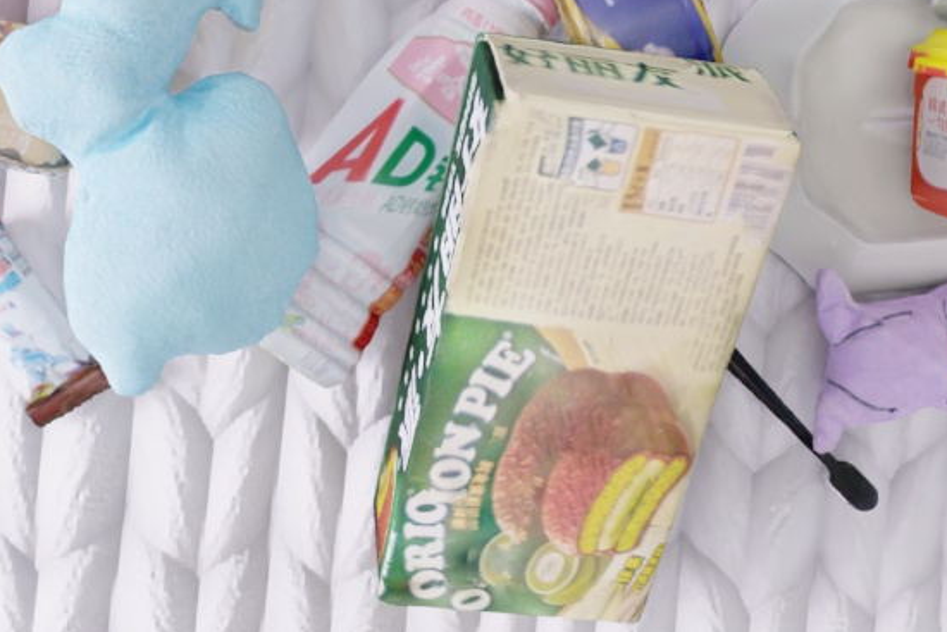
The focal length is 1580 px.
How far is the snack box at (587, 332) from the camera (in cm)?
61.9
